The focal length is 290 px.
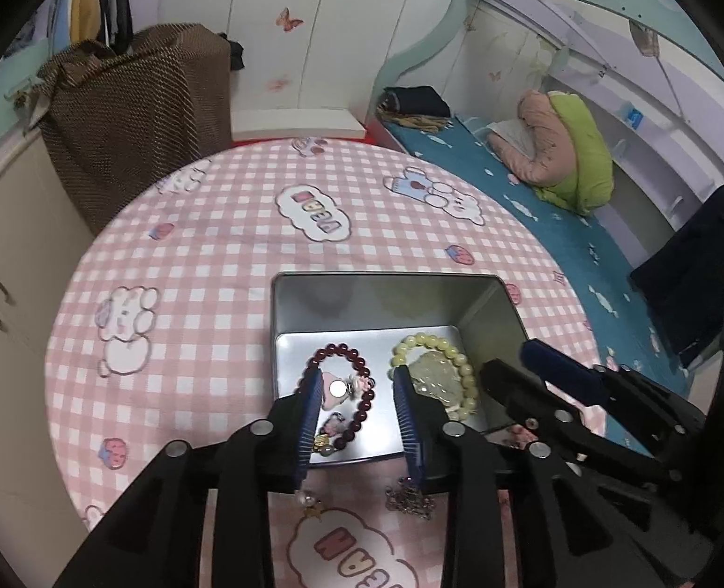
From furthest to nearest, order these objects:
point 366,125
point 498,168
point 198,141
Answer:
point 366,125, point 498,168, point 198,141

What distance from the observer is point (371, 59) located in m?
1.134

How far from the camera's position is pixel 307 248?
0.252 metres

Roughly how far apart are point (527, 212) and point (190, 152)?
1.207 metres

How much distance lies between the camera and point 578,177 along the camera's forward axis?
1017 millimetres

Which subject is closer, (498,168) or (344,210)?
(344,210)

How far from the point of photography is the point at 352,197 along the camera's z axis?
311 millimetres

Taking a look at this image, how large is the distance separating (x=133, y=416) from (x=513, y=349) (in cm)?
25.5

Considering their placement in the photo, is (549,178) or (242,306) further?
(549,178)

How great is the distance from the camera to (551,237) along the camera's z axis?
95.7cm

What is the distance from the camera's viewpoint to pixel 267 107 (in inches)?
47.65

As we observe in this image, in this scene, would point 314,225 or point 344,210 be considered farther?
point 344,210

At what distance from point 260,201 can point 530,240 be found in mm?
349

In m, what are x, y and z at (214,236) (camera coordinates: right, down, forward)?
(-0.136, -0.054, 0.240)

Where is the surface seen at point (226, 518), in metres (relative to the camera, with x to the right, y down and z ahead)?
(-0.028, 0.046, 0.042)

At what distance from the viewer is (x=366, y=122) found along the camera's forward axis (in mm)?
1425

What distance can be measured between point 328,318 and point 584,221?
5.367 feet

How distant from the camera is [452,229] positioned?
1.034ft

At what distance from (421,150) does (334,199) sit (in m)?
0.994

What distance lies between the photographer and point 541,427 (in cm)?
8.5

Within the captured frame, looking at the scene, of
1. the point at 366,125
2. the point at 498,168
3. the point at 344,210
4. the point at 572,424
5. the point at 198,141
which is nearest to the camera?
the point at 572,424

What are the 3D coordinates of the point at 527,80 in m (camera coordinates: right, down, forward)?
(1.112, -1.443, 1.308)
